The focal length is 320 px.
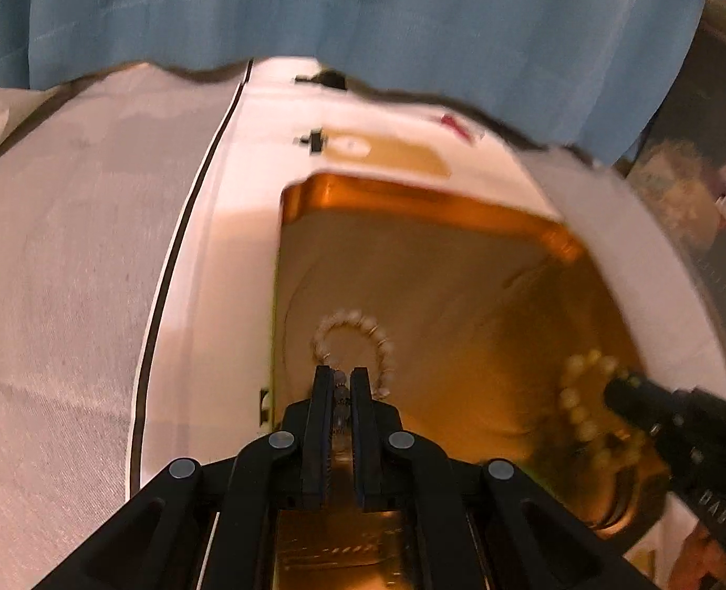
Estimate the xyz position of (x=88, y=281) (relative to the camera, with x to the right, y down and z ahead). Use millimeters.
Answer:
(-147, -7, 128)

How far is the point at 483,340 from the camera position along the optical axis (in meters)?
0.17

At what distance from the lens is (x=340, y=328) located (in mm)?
153

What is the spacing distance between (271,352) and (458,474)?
0.09m

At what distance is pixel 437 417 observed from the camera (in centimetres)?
13.8

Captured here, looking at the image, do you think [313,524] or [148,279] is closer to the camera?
[313,524]

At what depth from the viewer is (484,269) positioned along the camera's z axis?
0.20 metres

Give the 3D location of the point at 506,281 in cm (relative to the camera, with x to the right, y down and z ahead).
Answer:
(9.6, -0.9, 20.1)

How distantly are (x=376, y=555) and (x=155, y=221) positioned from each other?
0.679ft

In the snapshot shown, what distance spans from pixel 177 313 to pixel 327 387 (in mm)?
85

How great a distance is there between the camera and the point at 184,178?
186 millimetres

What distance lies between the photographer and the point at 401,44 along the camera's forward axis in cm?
25.1

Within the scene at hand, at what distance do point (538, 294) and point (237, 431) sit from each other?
20.2 centimetres

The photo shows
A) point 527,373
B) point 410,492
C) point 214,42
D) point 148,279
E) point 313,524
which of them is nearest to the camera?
point 410,492

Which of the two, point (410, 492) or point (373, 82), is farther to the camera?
point (373, 82)

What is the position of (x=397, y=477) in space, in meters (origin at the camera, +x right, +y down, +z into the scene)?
(0.009, 0.045, 0.071)

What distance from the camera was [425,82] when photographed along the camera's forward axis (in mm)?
298

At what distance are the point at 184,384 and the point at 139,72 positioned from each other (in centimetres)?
39.9

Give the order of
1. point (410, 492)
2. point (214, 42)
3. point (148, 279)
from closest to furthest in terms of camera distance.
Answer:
point (410, 492), point (148, 279), point (214, 42)

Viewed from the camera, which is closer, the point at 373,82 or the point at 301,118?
the point at 301,118

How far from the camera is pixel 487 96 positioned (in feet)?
1.02

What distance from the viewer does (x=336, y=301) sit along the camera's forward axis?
0.16 metres
